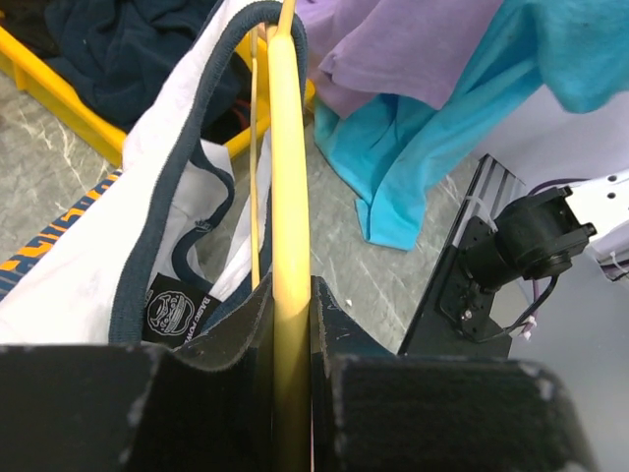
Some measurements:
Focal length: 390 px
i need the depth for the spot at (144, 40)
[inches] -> around 13.6 inches
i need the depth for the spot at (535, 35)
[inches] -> around 13.2 inches
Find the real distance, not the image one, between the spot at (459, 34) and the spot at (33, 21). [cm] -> around 39.5 centimetres
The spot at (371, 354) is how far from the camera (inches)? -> around 3.0 inches
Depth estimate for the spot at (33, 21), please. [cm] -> around 36.6 centimetres
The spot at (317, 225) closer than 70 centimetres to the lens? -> yes
